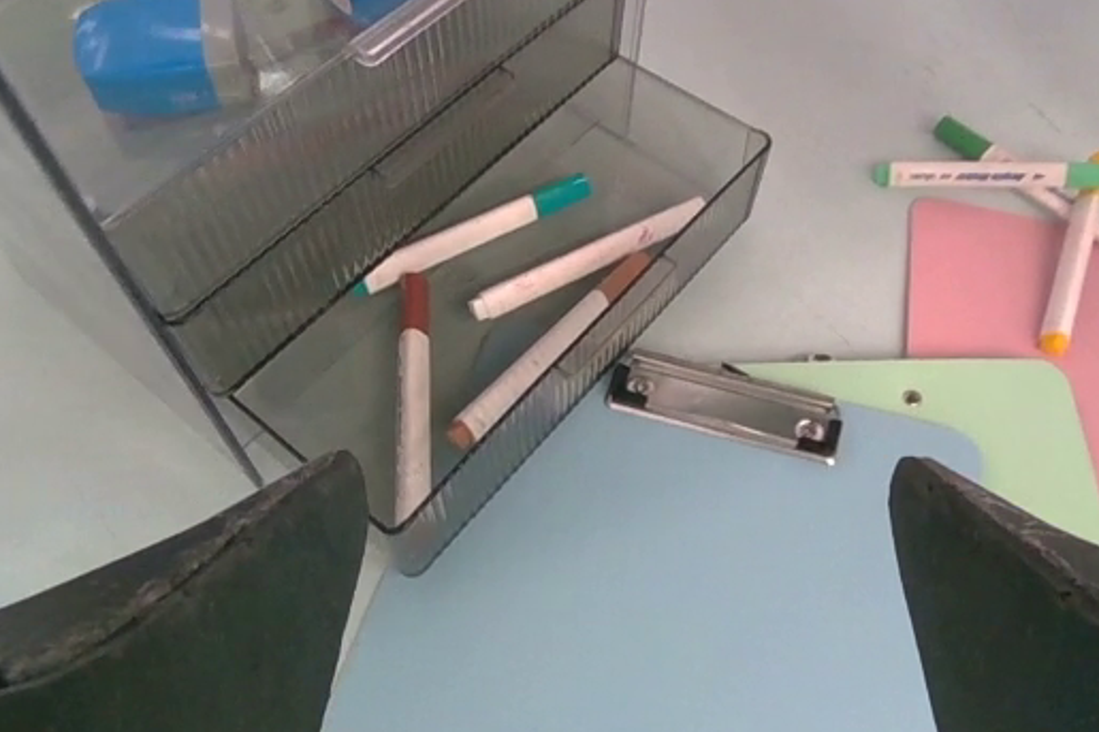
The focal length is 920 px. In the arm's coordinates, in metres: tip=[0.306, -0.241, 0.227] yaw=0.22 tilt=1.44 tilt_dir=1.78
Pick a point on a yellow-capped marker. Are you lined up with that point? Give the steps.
Yellow-capped marker: at (1089, 208)
Spot straight below the gripper: (571, 729)
Error right in the image ≈ 0.250 m
Error up in the image ≈ 0.245 m
Image right, in the arm's axes = (cos(yaw), sin(yaw)) = (cos(0.22), sin(0.22)) = (0.976, 0.218)
Image up, in the arm's axes = (-sin(yaw), cos(yaw)) = (-0.218, 0.976)
Move = error right × image right + error up × image up = 0.250 × (0.976, 0.218) + 0.245 × (-0.218, 0.976) = (0.191, 0.294) m
Target = tip + move = (0.306, -0.241) + (0.191, 0.294) = (0.497, 0.053) m
Distance to move = √(0.191² + 0.294²) = 0.351 m
Lined up (within 0.02 m)? 0.351 ≥ 0.02, so no
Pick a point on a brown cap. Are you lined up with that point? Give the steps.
Brown cap: at (417, 299)
Spot straight below the gripper: (571, 729)
Error right in the image ≈ -0.072 m
Error up in the image ≈ 0.171 m
Image right, in the arm's axes = (cos(yaw), sin(yaw)) = (cos(0.22), sin(0.22)) = (0.976, 0.218)
Image up, in the arm's axes = (-sin(yaw), cos(yaw)) = (-0.218, 0.976)
Move = error right × image right + error up × image up = -0.072 × (0.976, 0.218) + 0.171 × (-0.218, 0.976) = (-0.108, 0.151) m
Target = tip + move = (0.306, -0.241) + (-0.108, 0.151) = (0.198, -0.090) m
Distance to move = √((-0.108)² + 0.151²) = 0.186 m
Lined up (within 0.02 m)? 0.186 ≥ 0.02, so no
